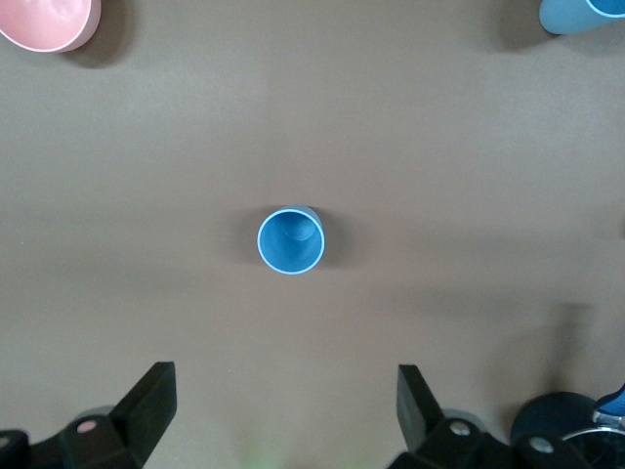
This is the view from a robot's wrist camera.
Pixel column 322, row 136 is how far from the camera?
512 millimetres
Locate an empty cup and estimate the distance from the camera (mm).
column 289, row 240, 537 millimetres
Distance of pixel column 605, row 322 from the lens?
553 millimetres
